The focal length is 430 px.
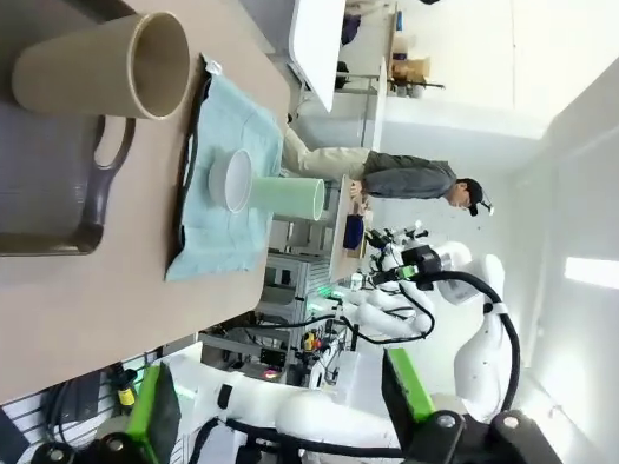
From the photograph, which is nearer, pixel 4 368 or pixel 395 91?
pixel 4 368

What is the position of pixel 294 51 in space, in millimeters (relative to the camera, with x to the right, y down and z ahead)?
(-43, -499, 1109)

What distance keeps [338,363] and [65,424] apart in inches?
85.01

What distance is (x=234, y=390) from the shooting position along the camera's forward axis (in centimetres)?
90.3

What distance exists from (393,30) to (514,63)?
1.374 meters

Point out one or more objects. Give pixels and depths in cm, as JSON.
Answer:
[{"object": "tan cup", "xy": [87, 70], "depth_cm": 27.1}]

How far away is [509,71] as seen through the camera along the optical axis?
3956 millimetres

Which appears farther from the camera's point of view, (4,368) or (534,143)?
(534,143)

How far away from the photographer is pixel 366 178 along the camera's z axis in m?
2.706

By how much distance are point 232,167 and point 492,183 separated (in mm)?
4544

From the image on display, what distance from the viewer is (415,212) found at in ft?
16.459

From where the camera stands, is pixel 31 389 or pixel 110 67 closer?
pixel 110 67

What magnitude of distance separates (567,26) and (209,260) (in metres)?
4.700

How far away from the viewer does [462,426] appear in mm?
96

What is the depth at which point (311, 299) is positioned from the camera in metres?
2.451

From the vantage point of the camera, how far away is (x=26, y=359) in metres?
0.378

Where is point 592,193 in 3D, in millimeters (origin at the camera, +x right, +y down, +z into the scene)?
(2006, -265, 2570)

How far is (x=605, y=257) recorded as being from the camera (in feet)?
7.482
